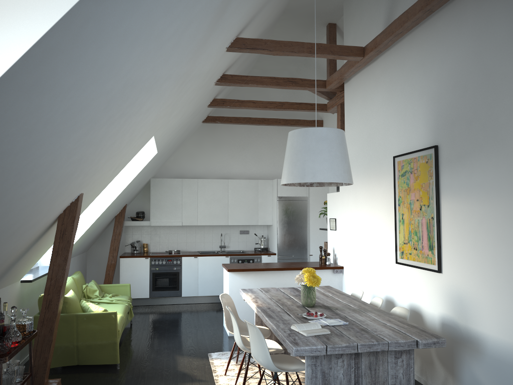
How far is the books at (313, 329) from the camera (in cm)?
336.9
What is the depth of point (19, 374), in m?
3.35
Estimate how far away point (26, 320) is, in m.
3.47
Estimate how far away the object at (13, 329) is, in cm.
323.4
